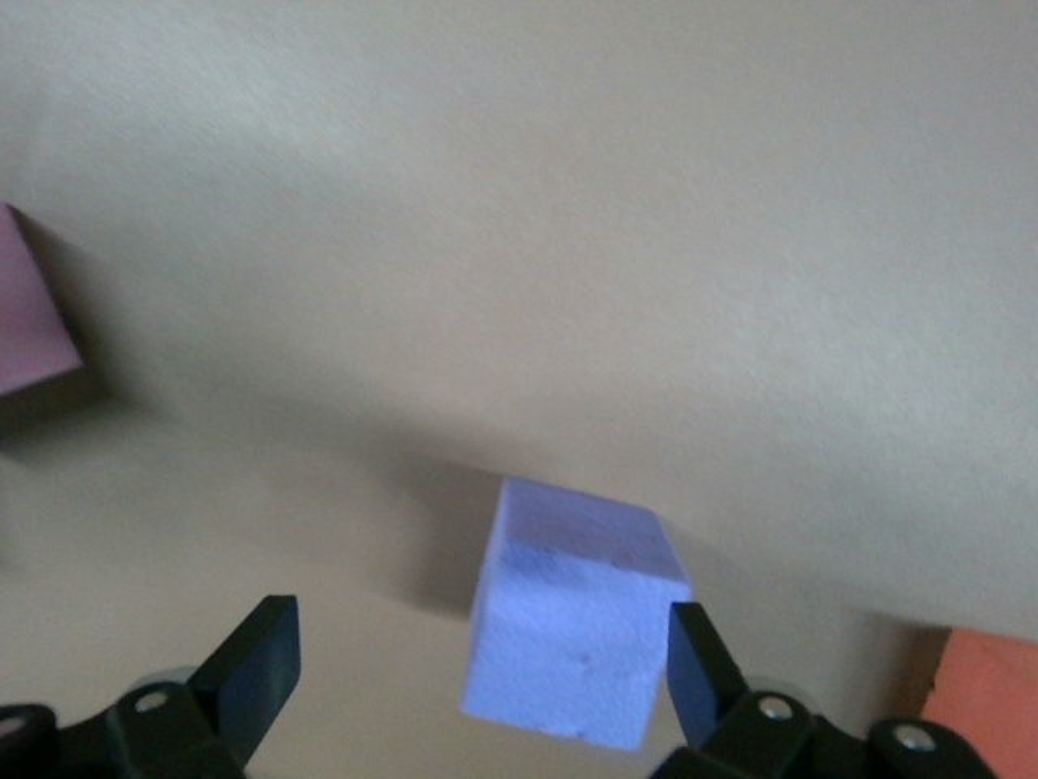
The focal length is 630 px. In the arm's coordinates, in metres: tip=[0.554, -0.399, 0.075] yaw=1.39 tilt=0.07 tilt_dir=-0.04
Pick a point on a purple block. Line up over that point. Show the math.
Purple block: at (581, 580)
Where the gripper would land: (488, 597)
Offset right in the picture ≈ 0.028 m
Offset up in the picture ≈ 0.005 m
Picture right, in the arm's axes = (cos(yaw), sin(yaw)) = (cos(1.39), sin(1.39)) = (0.180, 0.984)
Picture up, in the arm's axes = (-sin(yaw), cos(yaw)) = (-0.984, 0.180)
Move = offset right * picture right + offset up * picture up = 0.028 * (0.180, 0.984) + 0.005 * (-0.984, 0.180) = (0.000, 0.028) m
Target = tip + move = (0.554, -0.399) + (0.000, 0.028) = (0.554, -0.371) m
Length of the move = sqrt(0.000^2 + 0.028^2) = 0.028 m
Lined up already (within 0.02 m)? 0.028 >= 0.02, so no
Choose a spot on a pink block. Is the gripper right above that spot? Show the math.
Pink block: at (38, 349)
Where the gripper would land: (488, 597)
Offset right in the picture ≈ -0.157 m
Offset up in the picture ≈ 0.072 m
Picture right, in the arm's axes = (cos(yaw), sin(yaw)) = (cos(1.39), sin(1.39)) = (0.180, 0.984)
Picture up, in the arm's axes = (-sin(yaw), cos(yaw)) = (-0.984, 0.180)
Move = offset right * picture right + offset up * picture up = -0.157 * (0.180, 0.984) + 0.072 * (-0.984, 0.180) = (-0.099, -0.142) m
Target = tip + move = (0.554, -0.399) + (-0.099, -0.142) = (0.455, -0.541) m
Length of the move = sqrt((-0.099)^2 + (-0.142)^2) = 0.173 m
Lined up (within 0.02 m)? 0.173 >= 0.02, so no
